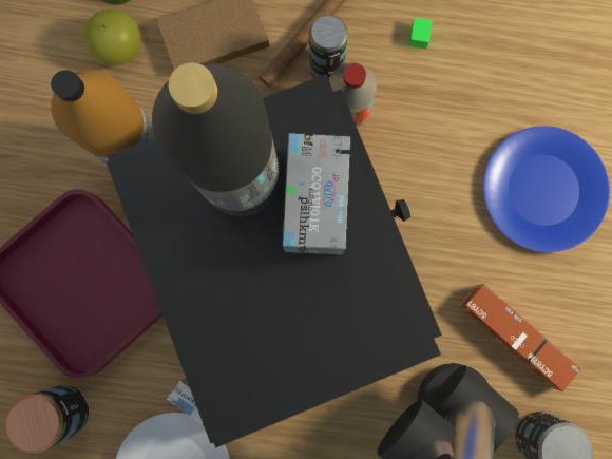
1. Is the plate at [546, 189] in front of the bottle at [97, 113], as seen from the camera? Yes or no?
no
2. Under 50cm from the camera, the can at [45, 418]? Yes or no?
no
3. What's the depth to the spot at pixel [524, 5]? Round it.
107cm
